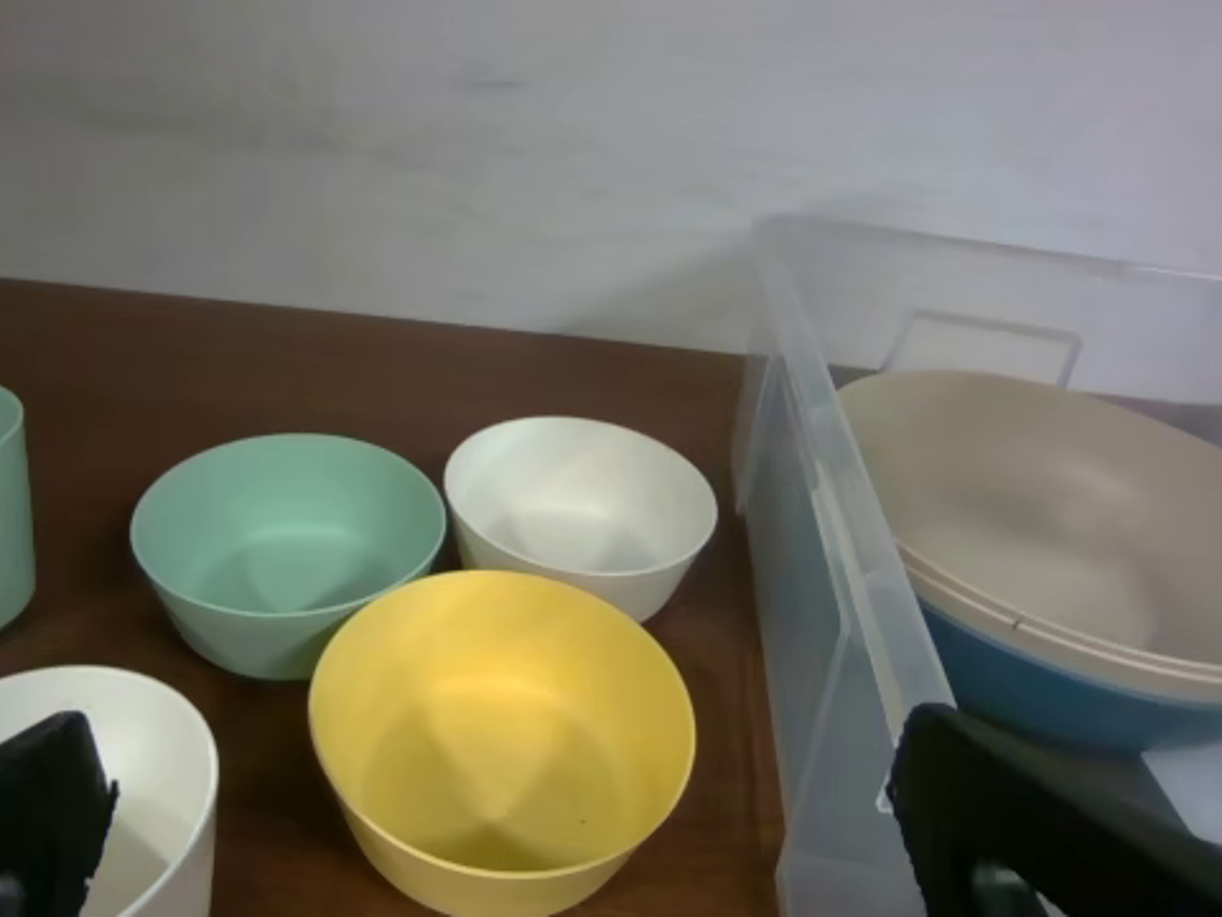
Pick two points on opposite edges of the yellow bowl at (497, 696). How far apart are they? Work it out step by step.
Actual size ≈ 11.4 cm
Edge pixels: (369, 857), (618, 609)
Apparent size = sqrt((618 - 369)^2 + (857 - 609)^2) = 351 px
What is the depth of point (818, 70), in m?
0.525
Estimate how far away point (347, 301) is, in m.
0.615
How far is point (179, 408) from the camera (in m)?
0.479
